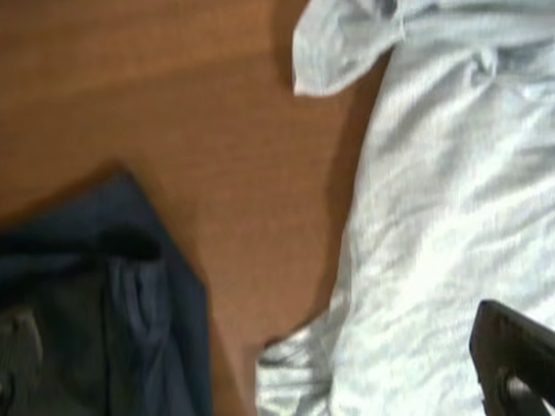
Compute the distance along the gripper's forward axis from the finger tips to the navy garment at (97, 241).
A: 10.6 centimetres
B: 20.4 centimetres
B: 20.4 centimetres
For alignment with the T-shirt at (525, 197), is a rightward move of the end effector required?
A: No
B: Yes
B: Yes
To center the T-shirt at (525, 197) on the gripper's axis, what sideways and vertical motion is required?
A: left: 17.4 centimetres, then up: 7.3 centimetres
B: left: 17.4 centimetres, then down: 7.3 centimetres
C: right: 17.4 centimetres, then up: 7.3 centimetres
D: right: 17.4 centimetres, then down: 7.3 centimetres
D: right: 17.4 centimetres, then down: 7.3 centimetres
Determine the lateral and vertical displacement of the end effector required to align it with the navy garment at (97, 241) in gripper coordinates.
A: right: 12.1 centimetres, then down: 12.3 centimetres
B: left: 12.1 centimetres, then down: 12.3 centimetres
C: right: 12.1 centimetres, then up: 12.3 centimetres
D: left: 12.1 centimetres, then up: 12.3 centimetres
B: left: 12.1 centimetres, then down: 12.3 centimetres
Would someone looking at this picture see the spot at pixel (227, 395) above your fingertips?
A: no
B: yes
A: no
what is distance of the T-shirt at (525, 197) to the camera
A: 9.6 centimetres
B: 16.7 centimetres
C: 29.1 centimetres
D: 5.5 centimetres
C: 29.1 centimetres
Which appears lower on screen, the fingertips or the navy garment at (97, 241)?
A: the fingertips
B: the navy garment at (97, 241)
A: the fingertips
